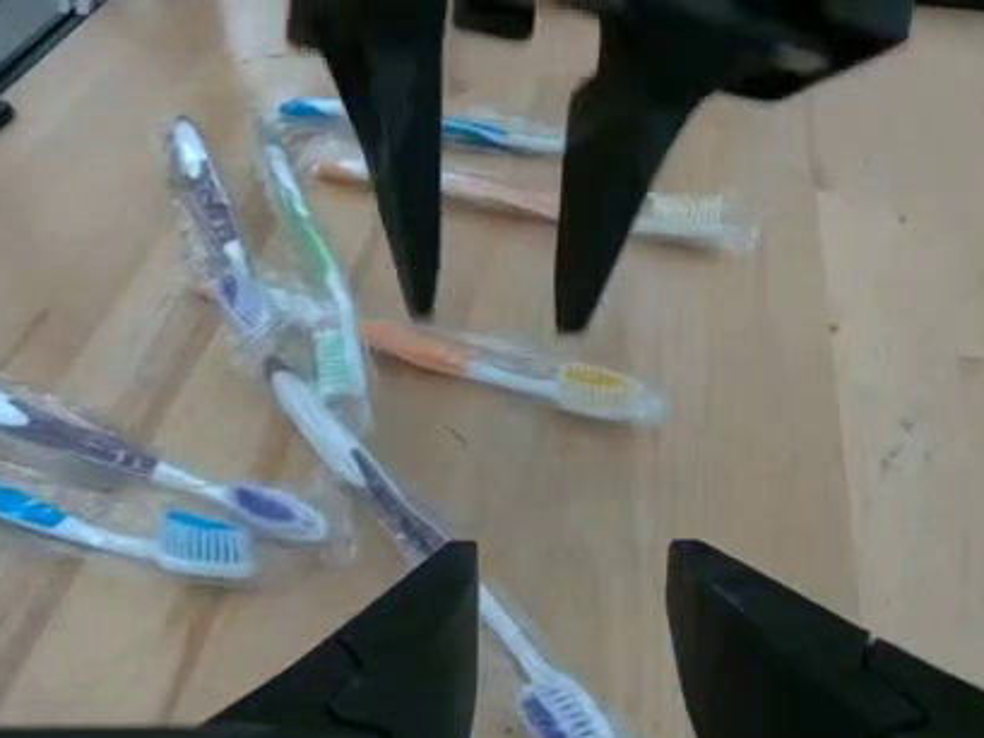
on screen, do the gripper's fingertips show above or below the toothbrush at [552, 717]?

above

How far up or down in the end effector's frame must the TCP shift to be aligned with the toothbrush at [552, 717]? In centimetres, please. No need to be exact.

down by 8

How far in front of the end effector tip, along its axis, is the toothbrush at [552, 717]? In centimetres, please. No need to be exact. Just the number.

6

